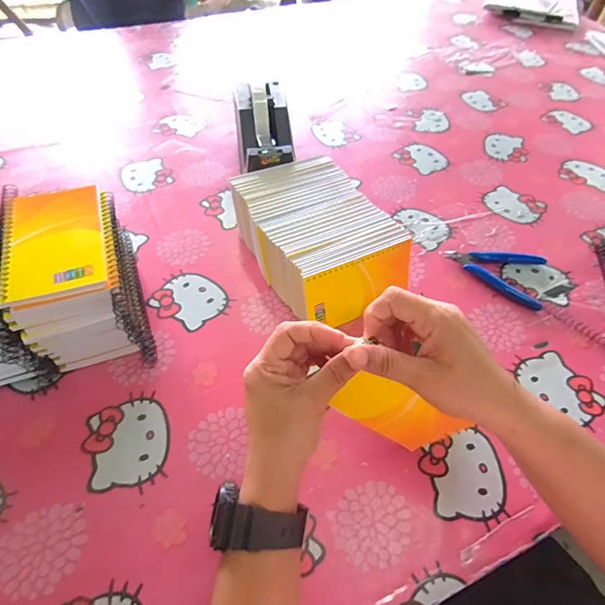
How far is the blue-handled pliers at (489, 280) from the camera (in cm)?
50.0
